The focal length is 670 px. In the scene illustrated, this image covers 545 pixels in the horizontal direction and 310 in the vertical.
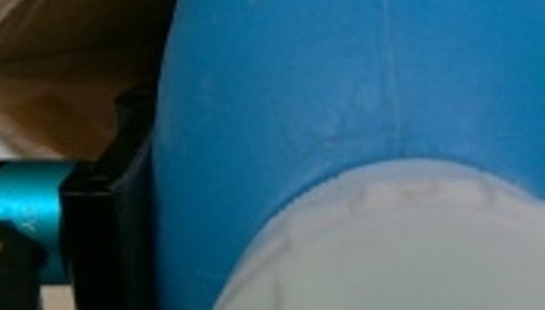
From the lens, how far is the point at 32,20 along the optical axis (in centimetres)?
14.7

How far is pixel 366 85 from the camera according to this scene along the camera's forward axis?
0.073 m

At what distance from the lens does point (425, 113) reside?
2.79 inches

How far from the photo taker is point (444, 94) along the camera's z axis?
2.83 inches

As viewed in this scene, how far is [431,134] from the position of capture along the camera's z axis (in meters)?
0.070

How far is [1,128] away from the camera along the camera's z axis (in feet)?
0.455

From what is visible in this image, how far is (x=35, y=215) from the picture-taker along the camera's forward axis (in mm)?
86

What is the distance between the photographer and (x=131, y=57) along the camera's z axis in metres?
0.206

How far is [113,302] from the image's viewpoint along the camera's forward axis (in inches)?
3.34
